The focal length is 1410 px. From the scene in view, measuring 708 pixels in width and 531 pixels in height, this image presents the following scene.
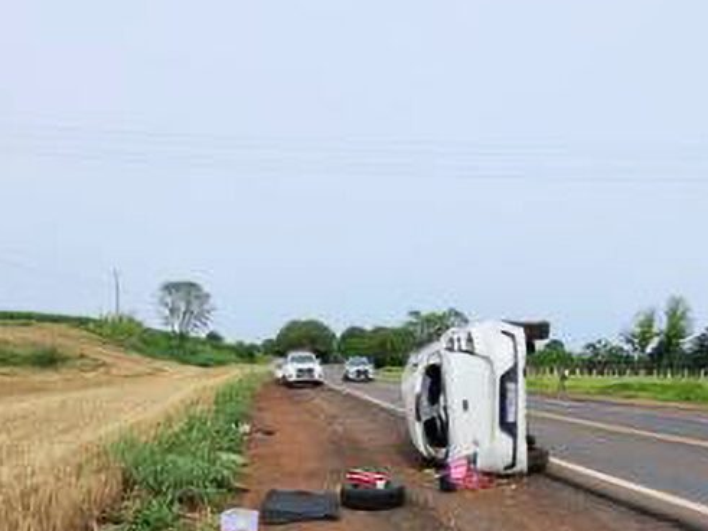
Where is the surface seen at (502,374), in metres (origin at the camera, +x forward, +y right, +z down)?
(16.47, 1.74, 1.28)

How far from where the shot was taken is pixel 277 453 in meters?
21.4

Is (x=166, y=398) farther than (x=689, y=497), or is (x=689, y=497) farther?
(x=166, y=398)

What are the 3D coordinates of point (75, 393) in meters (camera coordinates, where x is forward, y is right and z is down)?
(47.27, -9.30, 4.27)

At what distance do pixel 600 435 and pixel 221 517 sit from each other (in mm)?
14195

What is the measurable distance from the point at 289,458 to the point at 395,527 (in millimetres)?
7703

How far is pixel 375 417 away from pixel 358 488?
1823cm

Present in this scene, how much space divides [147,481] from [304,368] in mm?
48887

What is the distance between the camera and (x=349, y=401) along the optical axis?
42.6m

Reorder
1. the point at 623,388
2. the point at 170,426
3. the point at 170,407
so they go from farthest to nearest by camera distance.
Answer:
the point at 623,388
the point at 170,407
the point at 170,426

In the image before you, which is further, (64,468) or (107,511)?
(64,468)

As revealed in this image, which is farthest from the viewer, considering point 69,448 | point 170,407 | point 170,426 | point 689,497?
point 170,407

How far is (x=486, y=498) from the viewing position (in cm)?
1514

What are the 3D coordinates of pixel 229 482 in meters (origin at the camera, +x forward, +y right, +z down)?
(15.89, -1.40, 2.44)

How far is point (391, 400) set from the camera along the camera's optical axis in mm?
42860

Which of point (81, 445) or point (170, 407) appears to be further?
point (170, 407)

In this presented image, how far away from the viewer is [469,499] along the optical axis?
49.2 ft

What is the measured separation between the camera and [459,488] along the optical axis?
15861 mm

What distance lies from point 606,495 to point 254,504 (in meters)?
3.80

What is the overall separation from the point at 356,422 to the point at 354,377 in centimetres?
4411

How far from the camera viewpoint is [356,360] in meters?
77.7

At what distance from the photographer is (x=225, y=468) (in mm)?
16364

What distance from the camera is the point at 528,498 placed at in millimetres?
15119
